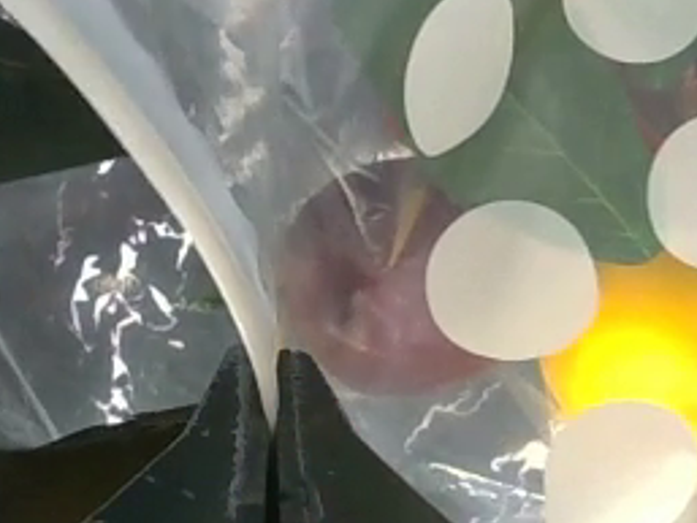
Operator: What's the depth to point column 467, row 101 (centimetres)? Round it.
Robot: around 18 cm
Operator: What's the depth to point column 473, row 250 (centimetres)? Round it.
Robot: around 18 cm
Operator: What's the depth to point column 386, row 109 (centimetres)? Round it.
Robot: around 17 cm
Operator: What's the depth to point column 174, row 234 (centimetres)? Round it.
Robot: around 38 cm
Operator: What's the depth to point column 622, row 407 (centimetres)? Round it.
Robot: around 19 cm
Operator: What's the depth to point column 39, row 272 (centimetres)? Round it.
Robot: around 41 cm
